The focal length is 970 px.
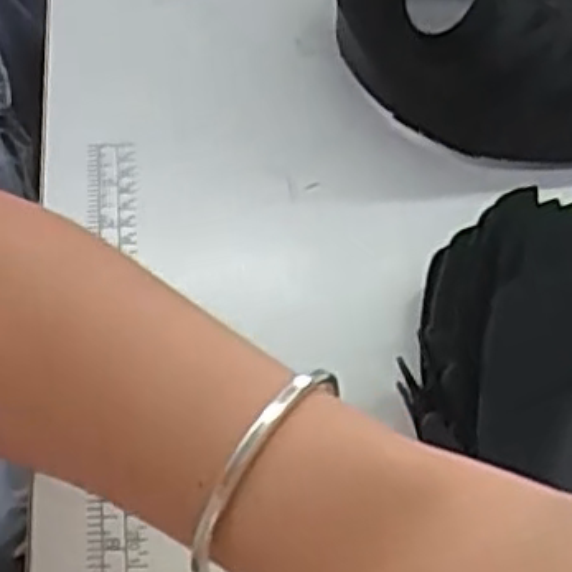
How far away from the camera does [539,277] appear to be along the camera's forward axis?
0.42m

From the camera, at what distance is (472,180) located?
0.48m

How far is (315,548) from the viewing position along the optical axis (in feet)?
0.72

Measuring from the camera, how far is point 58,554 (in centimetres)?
36.3

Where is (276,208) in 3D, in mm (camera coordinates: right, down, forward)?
(-6, -38, 475)

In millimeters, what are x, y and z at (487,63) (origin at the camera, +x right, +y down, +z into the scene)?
(91, -103, 460)

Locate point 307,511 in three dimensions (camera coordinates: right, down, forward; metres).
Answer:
(0.004, 0.050, 0.222)

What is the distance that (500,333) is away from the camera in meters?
0.40

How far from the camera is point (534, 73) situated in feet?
1.54

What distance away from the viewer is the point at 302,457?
22.8 centimetres

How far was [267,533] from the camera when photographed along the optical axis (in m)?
0.23

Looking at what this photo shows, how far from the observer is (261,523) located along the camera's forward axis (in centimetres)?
22.7

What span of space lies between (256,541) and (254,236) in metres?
0.28
